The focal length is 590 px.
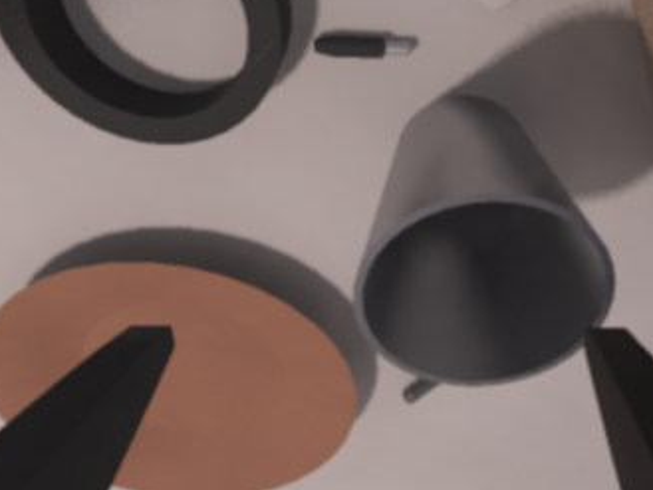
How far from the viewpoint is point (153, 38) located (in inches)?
9.64

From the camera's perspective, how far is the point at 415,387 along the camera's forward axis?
1.170ft

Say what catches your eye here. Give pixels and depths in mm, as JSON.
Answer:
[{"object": "plug", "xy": [360, 46], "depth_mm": 227}, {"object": "plate", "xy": [219, 383], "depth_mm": 373}, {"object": "cup", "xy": [477, 258], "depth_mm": 251}]

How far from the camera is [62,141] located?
11.09 inches

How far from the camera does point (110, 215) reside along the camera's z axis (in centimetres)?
30.6

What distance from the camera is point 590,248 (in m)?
0.184

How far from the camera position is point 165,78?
0.838 feet

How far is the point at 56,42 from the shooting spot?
23.5 centimetres
